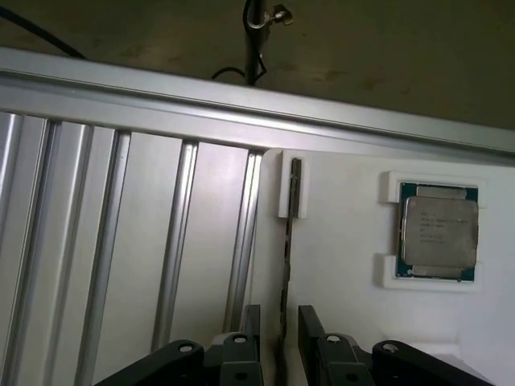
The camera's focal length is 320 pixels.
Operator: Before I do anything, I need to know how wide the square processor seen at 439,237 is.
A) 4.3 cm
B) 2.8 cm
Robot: A
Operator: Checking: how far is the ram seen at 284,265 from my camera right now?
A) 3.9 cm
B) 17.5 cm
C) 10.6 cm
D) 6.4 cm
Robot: B
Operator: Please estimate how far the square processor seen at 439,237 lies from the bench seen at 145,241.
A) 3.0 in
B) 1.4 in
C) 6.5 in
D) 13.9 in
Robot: C
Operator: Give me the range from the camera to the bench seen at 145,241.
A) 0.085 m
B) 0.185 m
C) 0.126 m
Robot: B
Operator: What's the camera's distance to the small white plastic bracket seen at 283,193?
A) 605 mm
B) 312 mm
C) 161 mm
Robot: C
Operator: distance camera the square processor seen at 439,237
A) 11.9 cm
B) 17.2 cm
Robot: B
